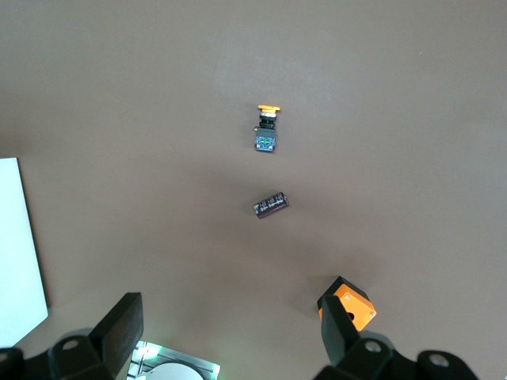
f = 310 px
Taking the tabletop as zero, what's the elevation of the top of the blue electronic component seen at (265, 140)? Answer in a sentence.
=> It reaches 1.2 inches.
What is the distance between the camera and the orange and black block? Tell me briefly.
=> Around 21.9 inches.
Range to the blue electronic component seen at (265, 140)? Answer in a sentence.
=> The depth is 21.0 inches.
